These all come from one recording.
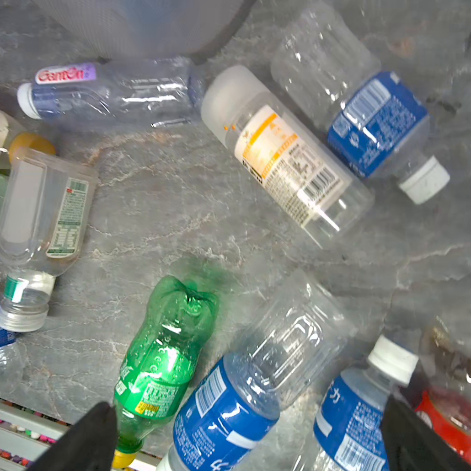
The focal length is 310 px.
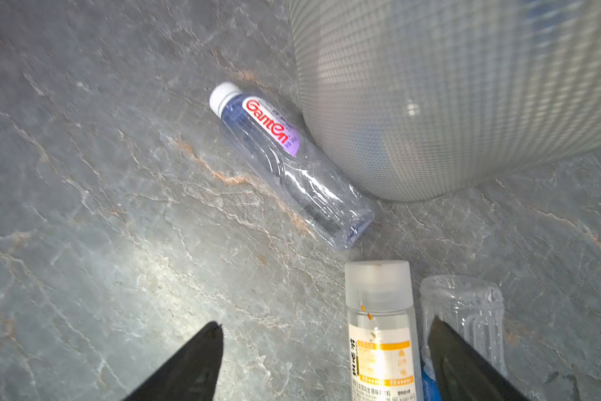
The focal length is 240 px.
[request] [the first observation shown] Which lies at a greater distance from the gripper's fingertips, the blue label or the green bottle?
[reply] The blue label
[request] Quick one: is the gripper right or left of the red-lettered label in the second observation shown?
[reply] Right
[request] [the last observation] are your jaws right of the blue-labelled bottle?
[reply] Yes
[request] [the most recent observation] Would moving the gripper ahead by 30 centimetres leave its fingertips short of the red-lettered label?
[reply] No
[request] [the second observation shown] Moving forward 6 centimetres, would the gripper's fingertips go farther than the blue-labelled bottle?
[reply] No
